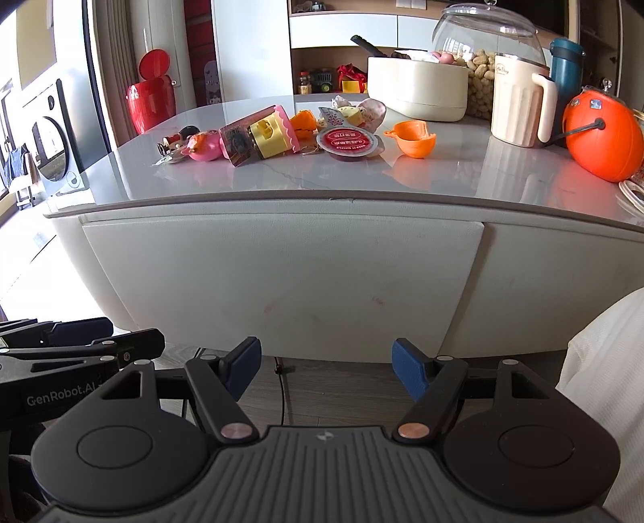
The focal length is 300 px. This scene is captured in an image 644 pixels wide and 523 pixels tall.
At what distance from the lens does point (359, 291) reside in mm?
303

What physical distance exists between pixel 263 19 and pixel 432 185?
1602 millimetres

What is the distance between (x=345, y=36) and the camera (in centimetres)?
118.8

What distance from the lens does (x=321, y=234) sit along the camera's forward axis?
25.8 cm

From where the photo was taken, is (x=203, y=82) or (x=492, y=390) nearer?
(x=492, y=390)

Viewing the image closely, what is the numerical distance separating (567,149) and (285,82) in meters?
1.46

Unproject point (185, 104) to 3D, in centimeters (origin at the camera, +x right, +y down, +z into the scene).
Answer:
(-81.8, -99.9, 141.7)

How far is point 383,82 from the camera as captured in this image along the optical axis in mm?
459

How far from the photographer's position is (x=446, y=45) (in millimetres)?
444

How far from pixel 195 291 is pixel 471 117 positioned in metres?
0.55

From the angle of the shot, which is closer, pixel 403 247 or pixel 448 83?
pixel 403 247

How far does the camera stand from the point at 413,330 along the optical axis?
33.9cm

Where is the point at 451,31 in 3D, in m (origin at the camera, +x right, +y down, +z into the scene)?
(0.255, -0.498, 0.421)

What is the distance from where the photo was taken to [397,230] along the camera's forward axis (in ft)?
0.82

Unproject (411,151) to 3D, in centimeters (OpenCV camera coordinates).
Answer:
(8.6, -12.5, 27.7)

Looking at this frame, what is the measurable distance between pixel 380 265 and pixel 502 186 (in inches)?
5.69

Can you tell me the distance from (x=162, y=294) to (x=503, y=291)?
40.3 cm

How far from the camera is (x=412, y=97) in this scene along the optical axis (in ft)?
1.31

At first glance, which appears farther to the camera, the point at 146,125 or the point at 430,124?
the point at 146,125

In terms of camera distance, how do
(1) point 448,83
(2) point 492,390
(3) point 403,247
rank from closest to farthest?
(2) point 492,390 < (3) point 403,247 < (1) point 448,83

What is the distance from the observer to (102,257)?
0.31m

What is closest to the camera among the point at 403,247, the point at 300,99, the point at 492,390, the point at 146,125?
the point at 492,390
